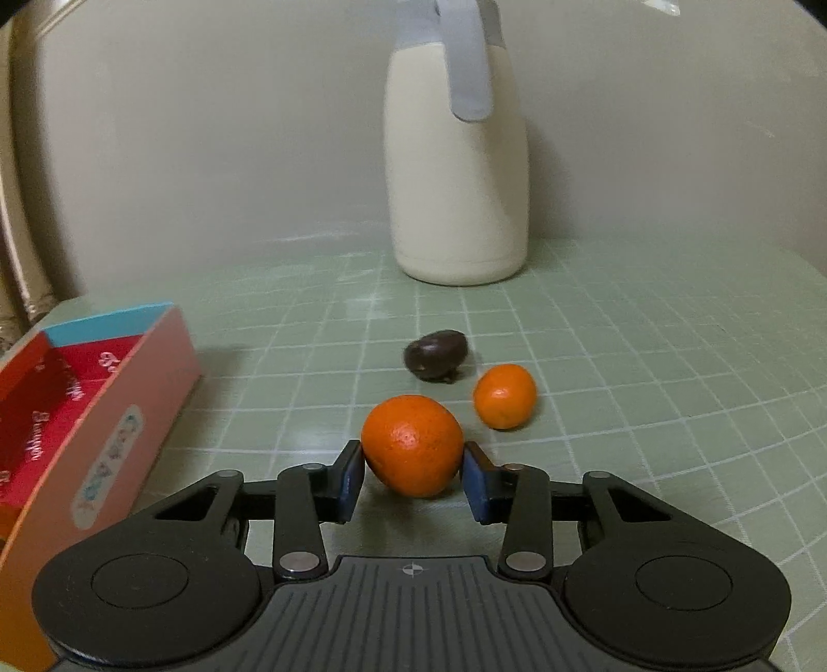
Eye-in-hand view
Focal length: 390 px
Given the location of the cream jug near (460, 171), the move that brings the dark fruit near (437, 354) there in camera terms is 2.3 centimetres right, 13.8 centimetres up and 5.9 centimetres forward.
Sliding the box near (119, 414) over to the cream jug would move it in the image in this vertical direction: up.
Toward the orange near (412, 445), the dark fruit near (437, 354) needs a camera-frame move of 1.4 centimetres left, 2.9 centimetres down and 8.8 centimetres back.
Which way the orange near (412, 445) moves to reach the box near (119, 414), left or right in the image: left.
toward the box near (119, 414), the camera-relative depth direction for the cream jug: closer
